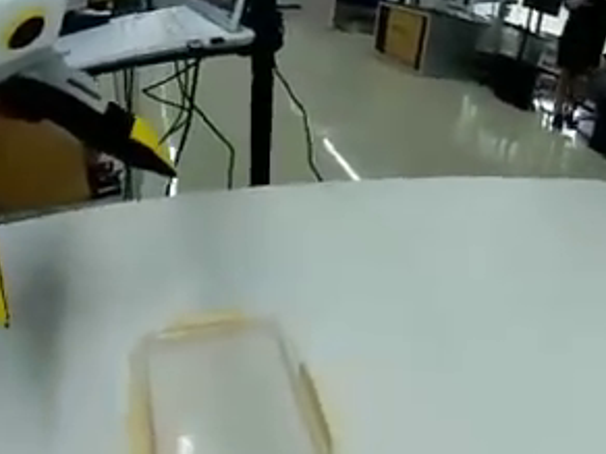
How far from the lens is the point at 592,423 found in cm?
24.7

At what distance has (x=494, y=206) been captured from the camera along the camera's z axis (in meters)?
0.499

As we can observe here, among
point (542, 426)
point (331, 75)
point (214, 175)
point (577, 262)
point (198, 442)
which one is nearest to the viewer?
point (198, 442)

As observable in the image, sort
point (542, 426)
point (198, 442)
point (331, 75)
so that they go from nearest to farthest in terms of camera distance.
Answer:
1. point (198, 442)
2. point (542, 426)
3. point (331, 75)

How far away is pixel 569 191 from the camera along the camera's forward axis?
1.902ft

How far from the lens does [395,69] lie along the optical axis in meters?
4.464

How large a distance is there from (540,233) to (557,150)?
3252mm

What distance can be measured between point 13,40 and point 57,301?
21.2cm

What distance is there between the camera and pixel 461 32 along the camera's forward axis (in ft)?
13.563

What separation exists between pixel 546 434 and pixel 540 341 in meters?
0.092

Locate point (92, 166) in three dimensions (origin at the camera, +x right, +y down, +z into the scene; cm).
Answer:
(-89.7, -28.1, 171.8)

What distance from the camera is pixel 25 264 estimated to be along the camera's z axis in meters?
0.337

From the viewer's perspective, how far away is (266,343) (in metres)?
0.289

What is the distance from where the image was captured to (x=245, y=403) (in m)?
0.247

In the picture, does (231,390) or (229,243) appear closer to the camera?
(231,390)

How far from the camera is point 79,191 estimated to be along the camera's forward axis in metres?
1.641

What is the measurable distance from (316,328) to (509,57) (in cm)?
471.5

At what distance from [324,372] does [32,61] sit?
268 millimetres

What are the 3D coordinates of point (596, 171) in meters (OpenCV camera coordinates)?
(2.335, -0.520, 2.900)

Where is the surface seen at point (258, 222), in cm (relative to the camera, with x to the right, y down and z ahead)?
(-4.2, -0.4, 41.5)

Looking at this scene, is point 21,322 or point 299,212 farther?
point 299,212

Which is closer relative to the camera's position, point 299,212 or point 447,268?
point 447,268

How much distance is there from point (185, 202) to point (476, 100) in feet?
13.266
